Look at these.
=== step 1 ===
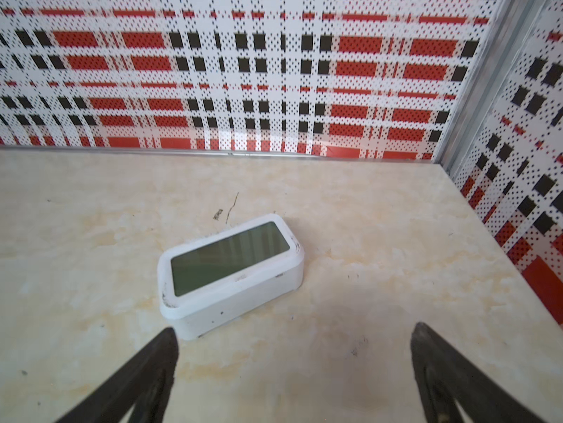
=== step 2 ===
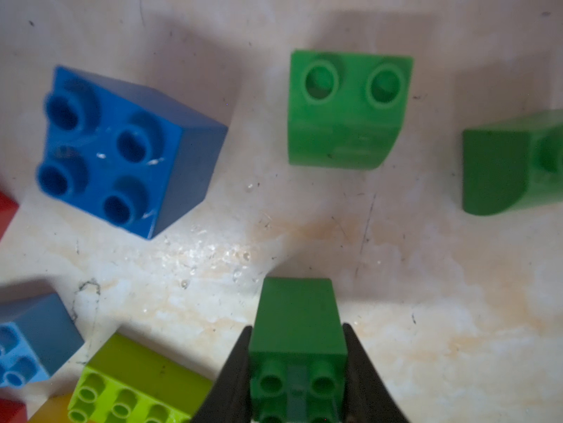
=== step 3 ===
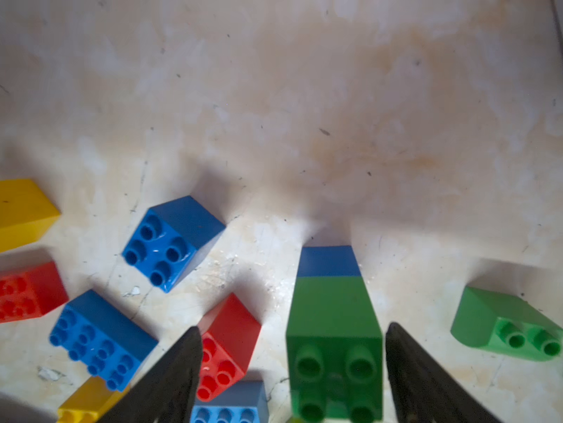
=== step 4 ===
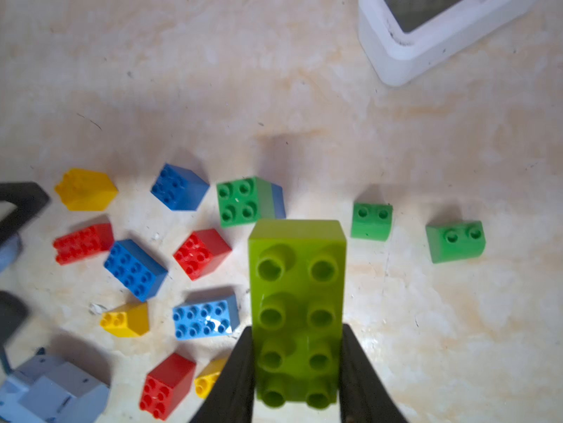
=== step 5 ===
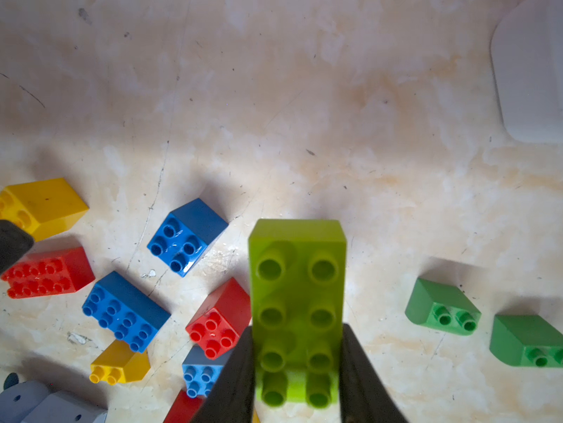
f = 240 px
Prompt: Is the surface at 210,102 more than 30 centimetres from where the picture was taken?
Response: No

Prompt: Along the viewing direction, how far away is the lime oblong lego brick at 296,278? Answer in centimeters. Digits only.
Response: 7.7

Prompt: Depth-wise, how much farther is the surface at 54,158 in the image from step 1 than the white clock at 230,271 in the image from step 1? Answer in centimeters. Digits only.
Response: 24.1

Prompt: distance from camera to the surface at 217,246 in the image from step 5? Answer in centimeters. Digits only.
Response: 19.9

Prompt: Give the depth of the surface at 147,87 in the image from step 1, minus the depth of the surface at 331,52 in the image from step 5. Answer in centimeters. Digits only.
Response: 29.9

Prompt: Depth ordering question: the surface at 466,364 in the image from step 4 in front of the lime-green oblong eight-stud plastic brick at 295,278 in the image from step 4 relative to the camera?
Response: No

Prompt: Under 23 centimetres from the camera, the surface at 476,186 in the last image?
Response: Yes

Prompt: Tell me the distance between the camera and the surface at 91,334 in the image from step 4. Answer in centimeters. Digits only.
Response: 30.1

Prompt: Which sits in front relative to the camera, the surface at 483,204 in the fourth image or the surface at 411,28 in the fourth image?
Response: surface at 411,28 in the fourth image

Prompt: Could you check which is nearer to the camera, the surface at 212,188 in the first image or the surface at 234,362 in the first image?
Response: surface at 234,362 in the first image

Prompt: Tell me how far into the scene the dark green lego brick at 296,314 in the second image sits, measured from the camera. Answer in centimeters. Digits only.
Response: 8.8

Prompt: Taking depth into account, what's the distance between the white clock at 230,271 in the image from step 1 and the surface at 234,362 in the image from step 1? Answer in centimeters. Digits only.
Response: 7.3

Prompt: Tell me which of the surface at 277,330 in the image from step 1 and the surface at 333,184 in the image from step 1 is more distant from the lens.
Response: surface at 333,184 in the image from step 1

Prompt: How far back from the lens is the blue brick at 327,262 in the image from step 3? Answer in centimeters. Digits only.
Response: 12.4

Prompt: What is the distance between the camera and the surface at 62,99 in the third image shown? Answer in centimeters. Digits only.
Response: 15.7

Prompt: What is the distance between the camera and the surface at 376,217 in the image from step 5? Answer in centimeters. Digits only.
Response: 17.4

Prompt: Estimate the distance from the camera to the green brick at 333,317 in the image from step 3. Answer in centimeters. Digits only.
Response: 8.2

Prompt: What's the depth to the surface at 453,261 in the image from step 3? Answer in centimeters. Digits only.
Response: 14.0

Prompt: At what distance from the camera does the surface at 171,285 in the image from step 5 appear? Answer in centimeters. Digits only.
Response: 21.6

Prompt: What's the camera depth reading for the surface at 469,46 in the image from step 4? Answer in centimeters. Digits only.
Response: 20.2

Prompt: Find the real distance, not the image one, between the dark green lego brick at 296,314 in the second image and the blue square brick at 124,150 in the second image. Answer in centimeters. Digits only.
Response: 7.2

